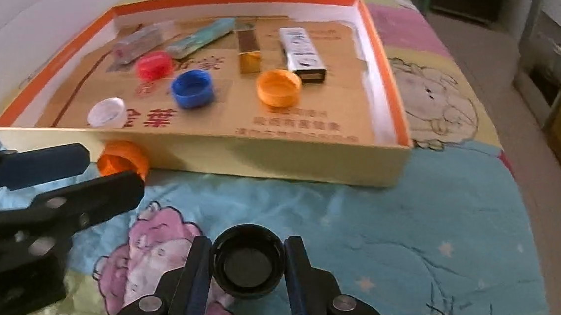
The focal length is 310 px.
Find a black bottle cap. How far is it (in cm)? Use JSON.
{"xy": [249, 261], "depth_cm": 11.6}
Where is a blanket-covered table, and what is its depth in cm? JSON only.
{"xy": [429, 238], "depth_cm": 13.6}
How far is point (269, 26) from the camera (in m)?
0.294
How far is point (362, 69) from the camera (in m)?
0.231
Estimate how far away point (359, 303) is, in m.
0.074
